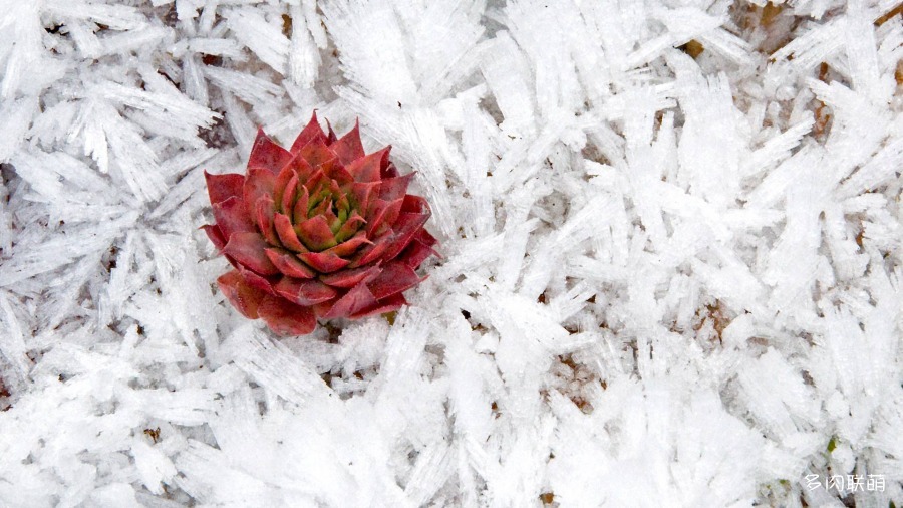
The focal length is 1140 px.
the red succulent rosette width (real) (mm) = 65
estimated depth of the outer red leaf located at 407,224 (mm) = 320
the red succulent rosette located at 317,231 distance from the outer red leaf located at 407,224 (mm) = 27
